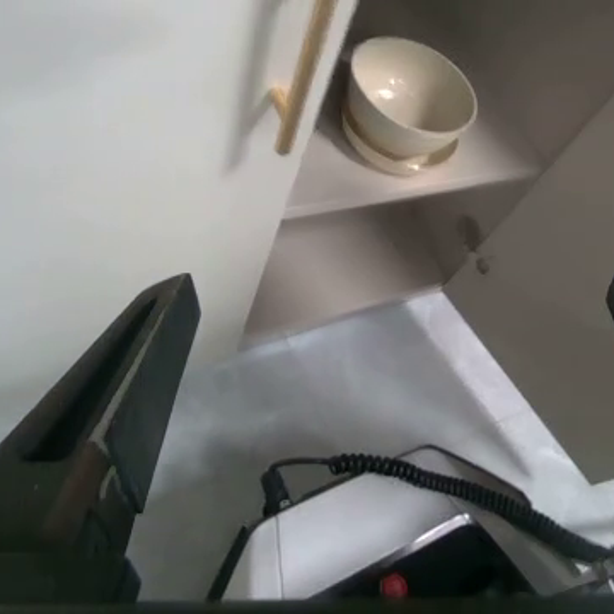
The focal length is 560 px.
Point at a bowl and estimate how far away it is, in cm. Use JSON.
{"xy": [411, 91], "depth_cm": 61.0}
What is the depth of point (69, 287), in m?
0.416
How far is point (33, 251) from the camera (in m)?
0.355
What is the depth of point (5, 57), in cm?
22.3
